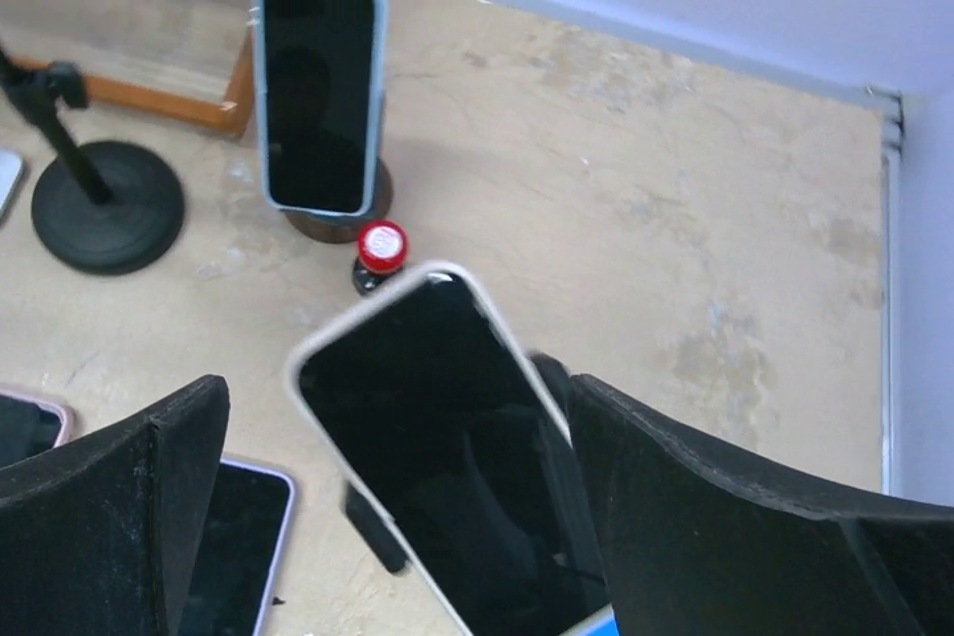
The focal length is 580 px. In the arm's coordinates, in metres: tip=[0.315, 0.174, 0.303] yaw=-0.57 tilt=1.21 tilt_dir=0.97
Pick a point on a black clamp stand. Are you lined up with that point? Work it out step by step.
Black clamp stand: pixel (109, 198)
Going straight down, the gripper lands at: (388, 418)
Offset right in the image ~ -0.203 m
Offset up in the image ~ 0.194 m
Image right, in the arm's axes = (cos(yaw), sin(yaw)) = (cos(-0.57), sin(-0.57)) = (0.842, -0.540)
Image up, in the arm's axes = (-sin(yaw), cos(yaw)) = (0.540, 0.842)
Move = offset right * image right + offset up * image up = -0.203 * (0.842, -0.540) + 0.194 * (0.540, 0.842) = (-0.066, 0.273) m
Goal = tip + move = (0.315, 0.174) + (-0.066, 0.273) = (0.249, 0.447) m
Distance to move = sqrt((-0.066)**2 + 0.273**2) = 0.281 m
Lined up (within 0.02 m)? 0.281 >= 0.02, so no
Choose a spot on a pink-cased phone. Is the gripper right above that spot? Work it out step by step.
Pink-cased phone: pixel (15, 394)
Going straight down, the gripper lands at: (388, 418)
Offset right in the image ~ -0.256 m
Offset up in the image ~ 0.050 m
Image right, in the arm's axes = (cos(yaw), sin(yaw)) = (cos(-0.57), sin(-0.57)) = (0.842, -0.540)
Image up, in the arm's axes = (-sin(yaw), cos(yaw)) = (0.540, 0.842)
Move = offset right * image right + offset up * image up = -0.256 * (0.842, -0.540) + 0.050 * (0.540, 0.842) = (-0.189, 0.180) m
Goal = tip + move = (0.315, 0.174) + (-0.189, 0.180) = (0.126, 0.354) m
Distance to move = sqrt((-0.189)**2 + 0.180**2) = 0.261 m
Lined up (within 0.02 m)? 0.261 >= 0.02, so no
